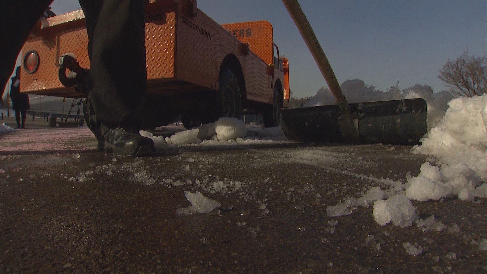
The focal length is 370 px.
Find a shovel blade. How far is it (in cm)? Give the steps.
Position in the image: (365, 123)
Opposite edges: (282, 124), (425, 120)
Size in the image = √((425 - 282)² + (124 - 120)²) = 143 px
True size ≈ 68.7 cm
Depth = focal length · true size / size in the image = 370 · 68.7 / 143 = 177.8 cm
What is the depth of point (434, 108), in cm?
174.1
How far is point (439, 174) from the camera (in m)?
0.88
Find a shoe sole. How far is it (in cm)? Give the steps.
Position in the image: (124, 152)
Opposite edges: (98, 147), (155, 153)
Size in the image = √((155 - 98)² + (153 - 147)²) = 57 px
True size ≈ 22.7 cm
Depth = focal length · true size / size in the image = 370 · 22.7 / 57 = 147.4 cm
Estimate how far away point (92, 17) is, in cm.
142.5
